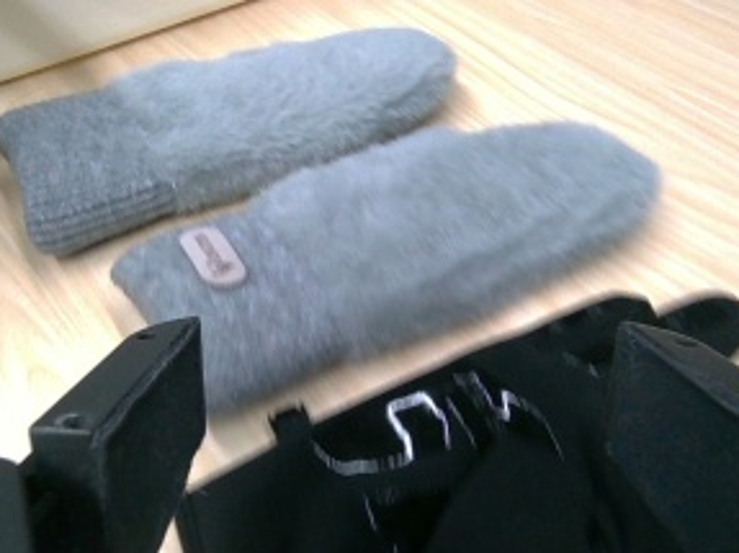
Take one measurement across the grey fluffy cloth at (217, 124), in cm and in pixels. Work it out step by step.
Actual size ~ 20.8 cm
Endpoints: (20, 188), (449, 50)
Size in pixels = sqrt((449 - 20)**2 + (188 - 50)**2) = 451 px
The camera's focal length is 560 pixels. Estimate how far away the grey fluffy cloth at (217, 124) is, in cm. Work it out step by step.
Depth = focal length * actual size / size in pixels = 560 * 20.8 / 451 = 25.8 cm
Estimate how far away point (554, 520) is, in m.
0.17
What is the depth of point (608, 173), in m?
0.23
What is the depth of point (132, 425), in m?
0.07
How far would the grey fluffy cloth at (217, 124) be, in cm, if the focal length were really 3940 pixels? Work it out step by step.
Depth = focal length * actual size / size in pixels = 3940 * 20.8 / 451 = 181.7 cm
